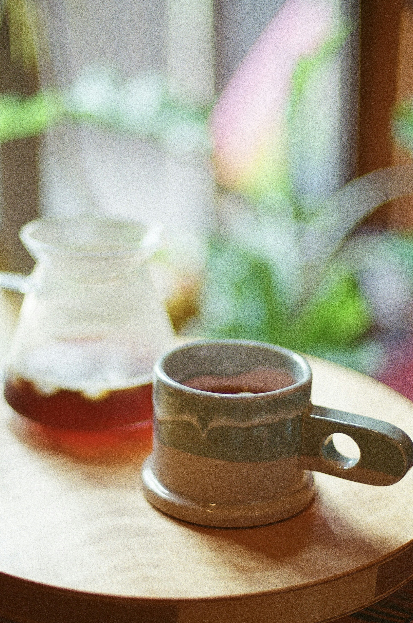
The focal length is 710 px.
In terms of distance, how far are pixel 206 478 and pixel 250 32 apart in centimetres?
216

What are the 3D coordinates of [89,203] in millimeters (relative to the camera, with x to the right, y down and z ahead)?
(-309, -285, 1882)

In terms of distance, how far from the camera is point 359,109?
272 centimetres

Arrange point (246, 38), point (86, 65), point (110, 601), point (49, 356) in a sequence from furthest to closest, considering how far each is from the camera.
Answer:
point (246, 38) > point (86, 65) > point (49, 356) > point (110, 601)

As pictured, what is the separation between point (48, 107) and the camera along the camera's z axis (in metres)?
1.48

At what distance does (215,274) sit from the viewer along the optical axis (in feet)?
5.62

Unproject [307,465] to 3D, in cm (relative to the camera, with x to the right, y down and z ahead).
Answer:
(7, 11, 49)

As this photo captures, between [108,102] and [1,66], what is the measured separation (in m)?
0.28

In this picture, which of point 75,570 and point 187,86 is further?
point 187,86

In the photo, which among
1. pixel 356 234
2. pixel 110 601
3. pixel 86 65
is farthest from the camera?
pixel 356 234

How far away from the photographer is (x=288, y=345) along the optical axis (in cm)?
162

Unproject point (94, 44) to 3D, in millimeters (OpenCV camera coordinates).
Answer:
(-313, -742, 1995)

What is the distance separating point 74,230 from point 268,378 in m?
0.26

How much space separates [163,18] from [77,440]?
6.15ft

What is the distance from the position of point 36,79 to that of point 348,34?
125 cm

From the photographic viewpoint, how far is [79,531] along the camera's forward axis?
473mm

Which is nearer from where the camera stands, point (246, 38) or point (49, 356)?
point (49, 356)

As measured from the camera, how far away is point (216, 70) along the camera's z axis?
238 centimetres

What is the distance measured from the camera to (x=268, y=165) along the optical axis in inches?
76.4

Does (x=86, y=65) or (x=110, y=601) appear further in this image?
(x=86, y=65)

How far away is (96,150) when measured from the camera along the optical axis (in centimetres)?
221

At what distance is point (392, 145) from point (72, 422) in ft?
7.74

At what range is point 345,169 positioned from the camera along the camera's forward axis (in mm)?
2808
